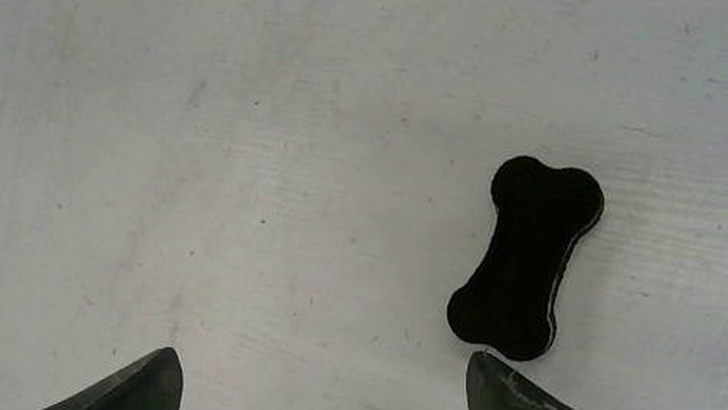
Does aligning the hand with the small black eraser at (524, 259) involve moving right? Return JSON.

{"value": true}

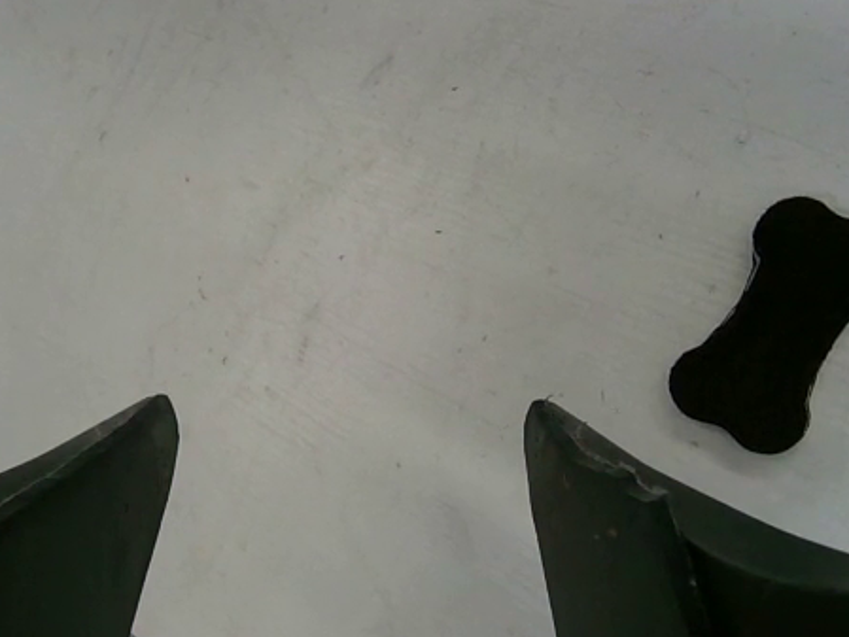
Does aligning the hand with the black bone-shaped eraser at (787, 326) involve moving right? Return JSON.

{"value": true}

